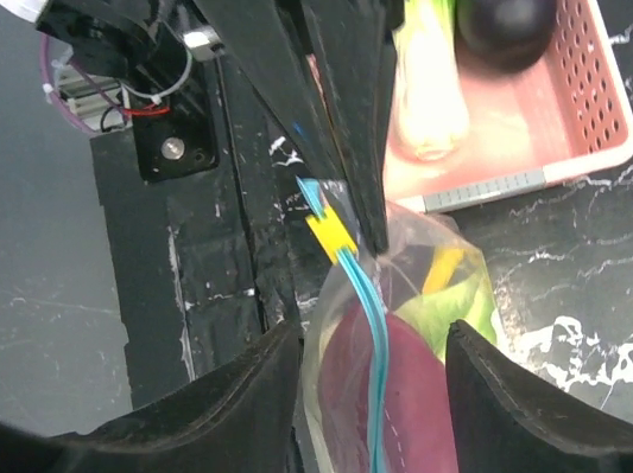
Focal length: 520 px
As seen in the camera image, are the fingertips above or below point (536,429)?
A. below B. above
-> B.
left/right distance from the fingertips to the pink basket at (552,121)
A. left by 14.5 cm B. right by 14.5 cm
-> B.
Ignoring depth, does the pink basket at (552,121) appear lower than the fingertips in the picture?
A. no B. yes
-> A.
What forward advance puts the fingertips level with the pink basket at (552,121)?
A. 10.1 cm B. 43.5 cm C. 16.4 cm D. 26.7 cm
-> D.
